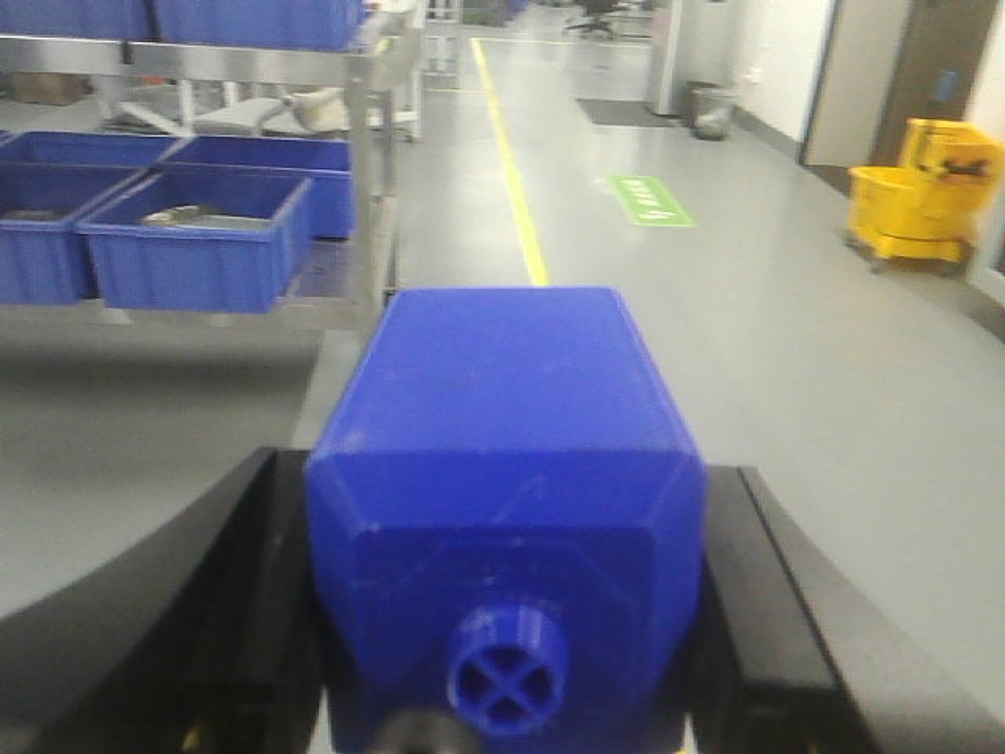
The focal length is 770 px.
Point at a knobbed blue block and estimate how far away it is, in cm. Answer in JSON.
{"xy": [507, 470], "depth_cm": 8.2}
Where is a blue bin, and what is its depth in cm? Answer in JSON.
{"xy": [151, 267], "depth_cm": 148.4}
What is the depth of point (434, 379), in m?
0.100
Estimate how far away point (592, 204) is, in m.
3.417
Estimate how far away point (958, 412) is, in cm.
207.8
